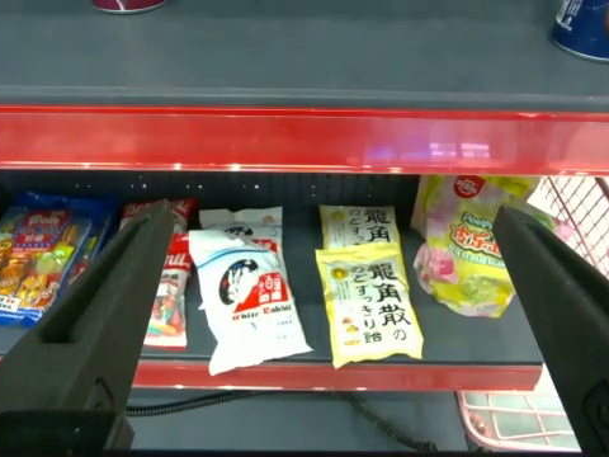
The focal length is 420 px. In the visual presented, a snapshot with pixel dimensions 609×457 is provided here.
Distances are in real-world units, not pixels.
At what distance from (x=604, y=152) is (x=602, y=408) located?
241 mm

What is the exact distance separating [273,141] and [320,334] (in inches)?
14.04

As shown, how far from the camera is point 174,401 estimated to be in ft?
2.734

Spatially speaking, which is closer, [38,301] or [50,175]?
[38,301]

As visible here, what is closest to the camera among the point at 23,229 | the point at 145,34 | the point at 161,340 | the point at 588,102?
the point at 588,102

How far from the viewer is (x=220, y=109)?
25.0 centimetres

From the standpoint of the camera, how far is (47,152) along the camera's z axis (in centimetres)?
26.0

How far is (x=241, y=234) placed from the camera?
2.063ft

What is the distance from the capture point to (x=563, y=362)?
9.3 centimetres

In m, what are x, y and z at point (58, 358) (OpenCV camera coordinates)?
(-0.044, 0.024, 0.075)

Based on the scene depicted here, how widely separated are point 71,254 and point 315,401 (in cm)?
54.0

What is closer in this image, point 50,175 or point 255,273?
point 255,273

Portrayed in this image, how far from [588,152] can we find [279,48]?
21.4cm

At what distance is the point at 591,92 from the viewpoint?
0.851 feet

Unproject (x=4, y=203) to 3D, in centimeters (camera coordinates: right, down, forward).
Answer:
(-49.7, -4.1, 68.6)

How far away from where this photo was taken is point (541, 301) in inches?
4.05

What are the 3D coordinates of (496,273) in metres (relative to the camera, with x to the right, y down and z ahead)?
(0.244, 0.057, 0.524)

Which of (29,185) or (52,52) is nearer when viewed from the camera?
(52,52)

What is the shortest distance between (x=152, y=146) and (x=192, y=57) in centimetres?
7.2

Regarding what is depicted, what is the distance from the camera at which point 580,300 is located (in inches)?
3.48

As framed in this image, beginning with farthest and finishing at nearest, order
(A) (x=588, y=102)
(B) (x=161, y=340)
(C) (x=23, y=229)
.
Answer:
(C) (x=23, y=229) > (B) (x=161, y=340) > (A) (x=588, y=102)

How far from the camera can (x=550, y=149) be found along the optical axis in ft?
0.856
